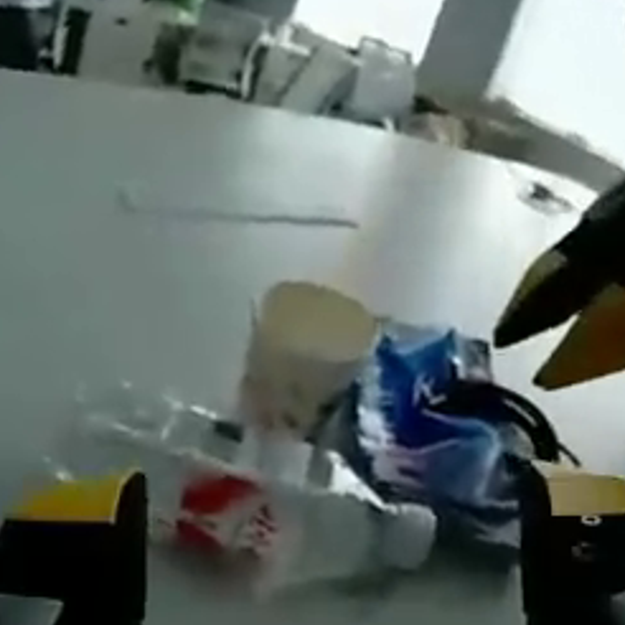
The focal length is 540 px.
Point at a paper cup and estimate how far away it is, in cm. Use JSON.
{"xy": [313, 334], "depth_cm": 30.7}
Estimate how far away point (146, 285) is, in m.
0.399
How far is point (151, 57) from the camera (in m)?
3.077
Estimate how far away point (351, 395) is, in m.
0.339
